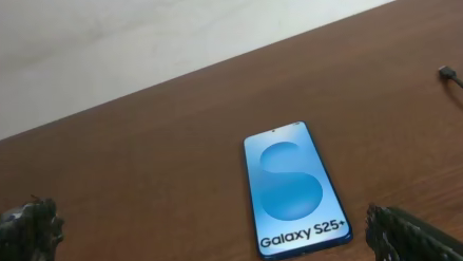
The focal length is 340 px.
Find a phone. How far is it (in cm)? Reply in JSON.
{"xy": [303, 226], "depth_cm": 28.1}
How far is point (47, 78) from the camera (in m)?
0.621
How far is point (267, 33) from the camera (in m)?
0.618
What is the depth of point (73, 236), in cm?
36.9
